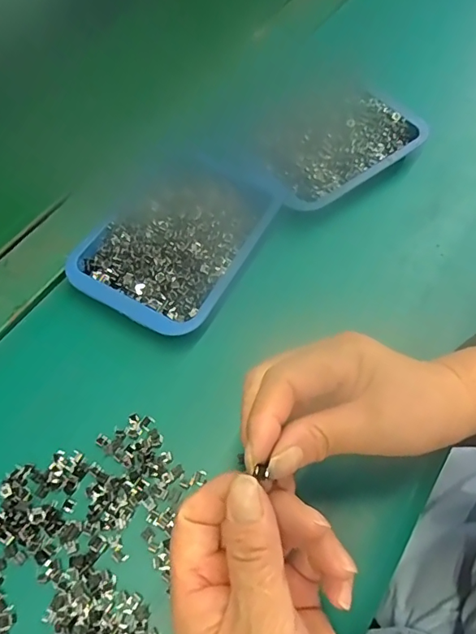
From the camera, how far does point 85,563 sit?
10.99 inches

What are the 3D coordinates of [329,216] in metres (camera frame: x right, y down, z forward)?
(0.075, -0.082, 0.383)

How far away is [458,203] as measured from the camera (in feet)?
1.322

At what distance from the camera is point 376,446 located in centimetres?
22.7

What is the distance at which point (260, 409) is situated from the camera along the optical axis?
21.5cm

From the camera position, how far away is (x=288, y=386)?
218mm

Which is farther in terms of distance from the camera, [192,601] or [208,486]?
[208,486]

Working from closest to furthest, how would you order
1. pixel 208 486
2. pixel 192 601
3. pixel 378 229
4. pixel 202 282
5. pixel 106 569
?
pixel 192 601 < pixel 208 486 < pixel 106 569 < pixel 202 282 < pixel 378 229

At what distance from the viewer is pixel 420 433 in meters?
0.231

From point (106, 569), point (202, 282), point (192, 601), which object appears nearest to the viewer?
point (192, 601)

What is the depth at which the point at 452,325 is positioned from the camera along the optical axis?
1.147 feet

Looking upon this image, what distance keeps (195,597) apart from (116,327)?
21.5cm

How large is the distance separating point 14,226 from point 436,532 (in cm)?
53.6

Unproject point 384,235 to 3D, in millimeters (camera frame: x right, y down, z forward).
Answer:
(120, -67, 383)

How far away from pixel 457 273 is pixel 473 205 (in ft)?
0.252

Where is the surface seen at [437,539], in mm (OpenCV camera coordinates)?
(166, 185, 399)

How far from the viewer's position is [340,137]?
0.393 m

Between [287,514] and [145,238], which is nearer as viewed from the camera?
[287,514]

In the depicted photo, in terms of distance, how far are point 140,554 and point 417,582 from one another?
0.226 m

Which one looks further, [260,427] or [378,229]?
[378,229]

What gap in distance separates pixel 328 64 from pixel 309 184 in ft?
2.190

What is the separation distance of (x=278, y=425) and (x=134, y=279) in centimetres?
17.9

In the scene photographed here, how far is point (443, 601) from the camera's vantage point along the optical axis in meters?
0.348
